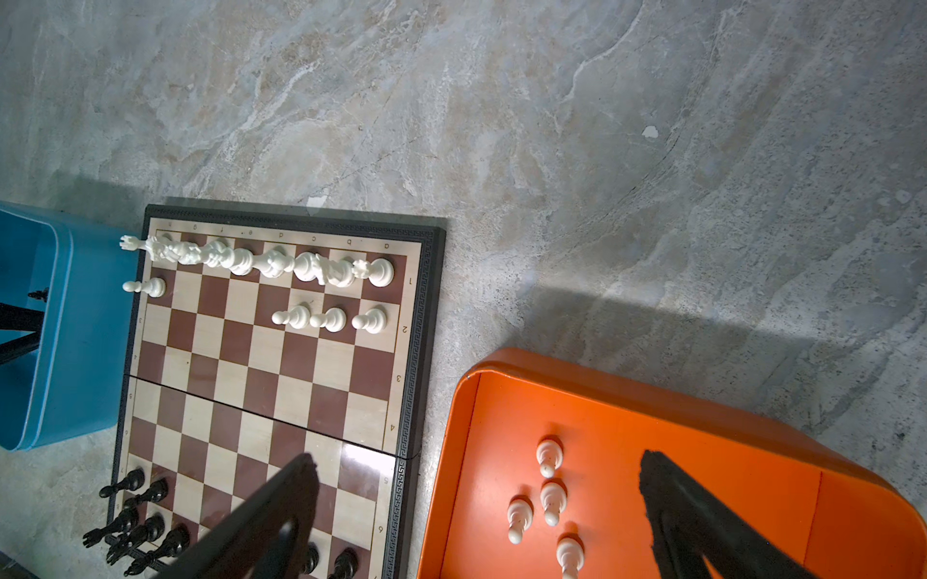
Input: Is the white pawn at (333, 320) positioned less than 30 cm from the arm's fingertips?
Output: yes
Input: For a straight-on approach to the black pawn at (133, 481), what lateral and vertical repositioning does the gripper need first in cm?
Output: Slide 28.7 cm left and 17.5 cm down.
Input: sideways and vertical correction to aim the gripper at the orange tray at (819, 505) in cm?
Output: The move is 17.3 cm right and 7.8 cm down.
Input: Tell the distance of the fingers tips to the board at (227, 375). Measure in cm.
Output: 25.9 cm from the fingertips.
Input: How much reach is still needed along the approach axis to get level with the black pawn at (133, 481) in cm?
Output: 11.8 cm in the pointing direction.
Input: Is the orange tray at (819, 505) beyond where the jaws end up after a 8 cm advance along their pointing direction?
Output: no
